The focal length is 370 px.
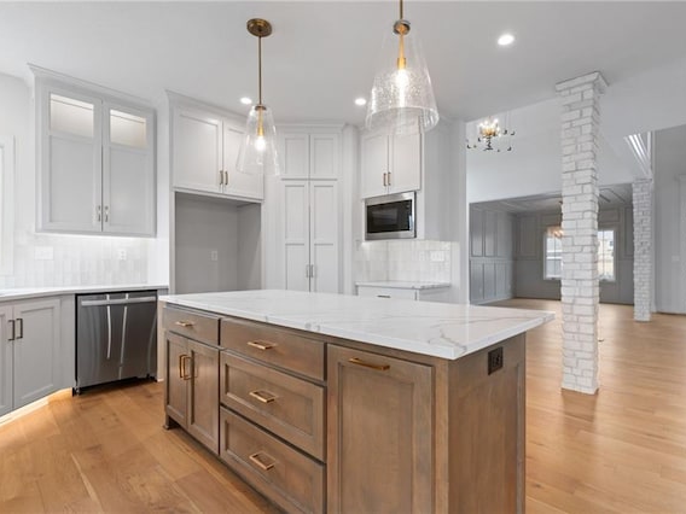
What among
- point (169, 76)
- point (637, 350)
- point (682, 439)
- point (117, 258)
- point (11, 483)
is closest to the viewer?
point (11, 483)

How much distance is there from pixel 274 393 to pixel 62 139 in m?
3.09

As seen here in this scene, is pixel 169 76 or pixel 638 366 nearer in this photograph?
pixel 169 76

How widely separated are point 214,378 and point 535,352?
3.93 metres

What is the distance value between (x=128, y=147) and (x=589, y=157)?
13.7 ft

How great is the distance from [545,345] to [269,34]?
4681 mm

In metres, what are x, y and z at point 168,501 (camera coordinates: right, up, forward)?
(-0.82, -1.15, 1.75)

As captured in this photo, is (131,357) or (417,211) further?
(417,211)

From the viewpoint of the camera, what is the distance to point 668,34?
258 centimetres

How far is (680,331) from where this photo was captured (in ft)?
19.2

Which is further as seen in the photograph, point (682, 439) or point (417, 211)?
point (417, 211)

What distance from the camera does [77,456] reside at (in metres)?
2.15

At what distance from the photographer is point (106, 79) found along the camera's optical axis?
10.5 feet

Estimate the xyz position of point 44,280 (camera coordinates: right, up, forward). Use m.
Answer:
(-2.66, -0.21, 3.32)

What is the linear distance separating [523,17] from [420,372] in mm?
2464

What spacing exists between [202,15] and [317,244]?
8.01 feet

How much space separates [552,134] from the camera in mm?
7325

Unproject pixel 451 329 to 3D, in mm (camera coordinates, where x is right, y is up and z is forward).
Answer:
(367, -249, 1268)

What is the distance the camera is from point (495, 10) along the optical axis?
2.32 m

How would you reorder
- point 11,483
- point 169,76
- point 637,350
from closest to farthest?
point 11,483
point 169,76
point 637,350

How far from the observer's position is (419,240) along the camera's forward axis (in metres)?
4.23

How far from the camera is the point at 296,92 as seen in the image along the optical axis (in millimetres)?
3496

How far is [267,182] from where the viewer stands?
4250mm
